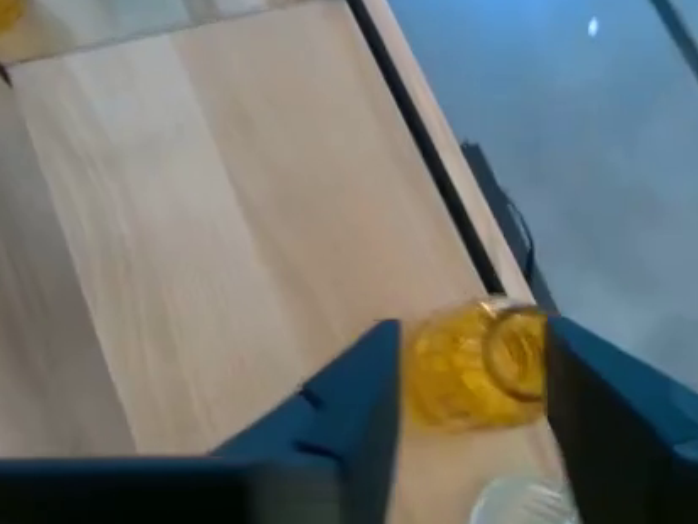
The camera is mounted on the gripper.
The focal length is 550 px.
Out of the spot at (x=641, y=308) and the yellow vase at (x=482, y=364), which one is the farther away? the spot at (x=641, y=308)
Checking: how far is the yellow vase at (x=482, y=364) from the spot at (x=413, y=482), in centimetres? 10.8 cm
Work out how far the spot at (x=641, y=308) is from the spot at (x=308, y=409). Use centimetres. 139.4 cm
